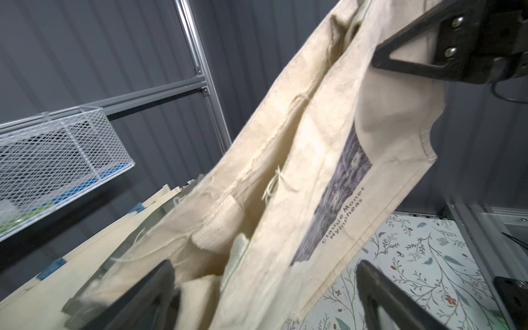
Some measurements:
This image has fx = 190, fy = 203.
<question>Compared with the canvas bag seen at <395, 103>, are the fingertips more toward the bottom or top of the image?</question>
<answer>bottom</answer>
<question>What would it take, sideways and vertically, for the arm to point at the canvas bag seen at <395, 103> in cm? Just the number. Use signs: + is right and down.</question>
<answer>(14.3, -5.2)</answer>
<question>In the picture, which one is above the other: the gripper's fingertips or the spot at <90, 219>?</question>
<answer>the spot at <90, 219></answer>
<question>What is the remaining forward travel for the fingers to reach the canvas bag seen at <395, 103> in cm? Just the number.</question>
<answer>14.6</answer>
